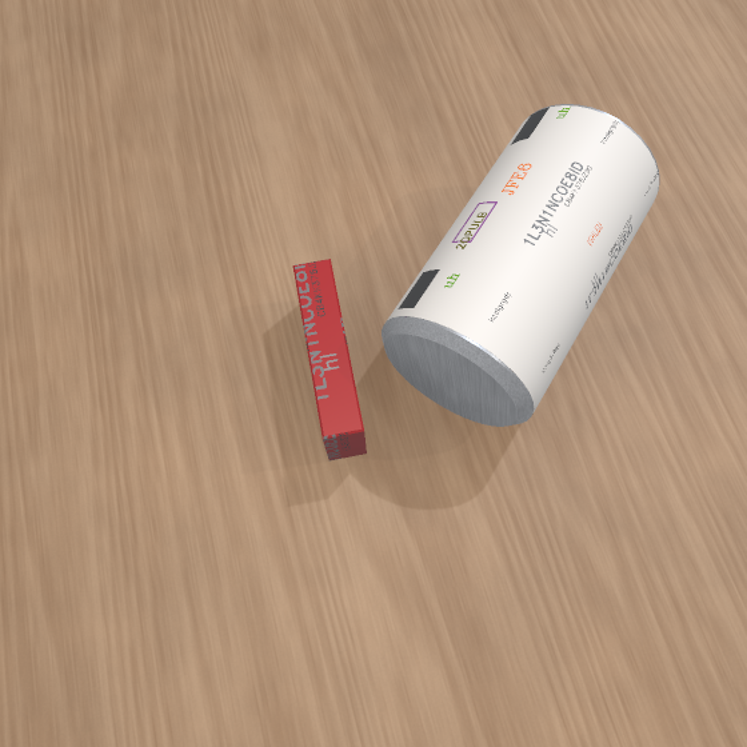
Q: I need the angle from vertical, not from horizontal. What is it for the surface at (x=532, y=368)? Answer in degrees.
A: 40
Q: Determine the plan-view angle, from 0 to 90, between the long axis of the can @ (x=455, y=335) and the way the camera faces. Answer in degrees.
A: 35
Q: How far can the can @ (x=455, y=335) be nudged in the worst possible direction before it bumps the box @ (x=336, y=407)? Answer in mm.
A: 14
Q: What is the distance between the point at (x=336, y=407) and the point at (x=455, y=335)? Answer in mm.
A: 55
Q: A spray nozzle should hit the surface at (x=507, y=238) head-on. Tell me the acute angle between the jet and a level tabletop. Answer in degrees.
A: 80
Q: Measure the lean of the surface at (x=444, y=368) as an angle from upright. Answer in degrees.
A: 0
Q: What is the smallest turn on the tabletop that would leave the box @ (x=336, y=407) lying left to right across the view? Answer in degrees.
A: 79
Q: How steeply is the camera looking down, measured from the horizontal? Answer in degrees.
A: 68
